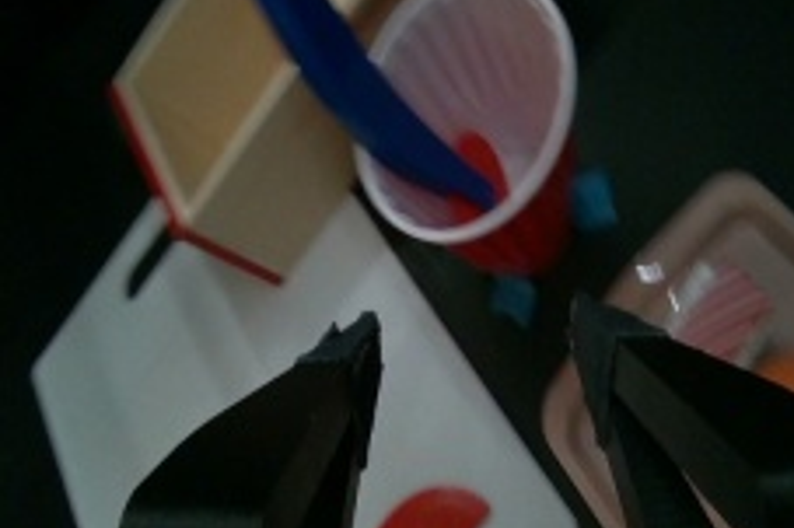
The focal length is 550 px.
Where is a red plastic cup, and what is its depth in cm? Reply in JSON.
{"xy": [473, 85], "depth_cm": 28.7}
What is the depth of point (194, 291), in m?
0.41
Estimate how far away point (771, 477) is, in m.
0.07
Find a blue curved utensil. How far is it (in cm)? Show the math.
Position in the image: (334, 64)
Opposite edges: (330, 107), (378, 67)
Size in the image = √((378 − 330)² + (107 − 67)²) = 62 px
True size ≈ 2.5 cm
Distance = focal length × true size / size in the image = 550 × 2.5 / 62 = 22.2 cm
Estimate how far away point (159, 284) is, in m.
0.42
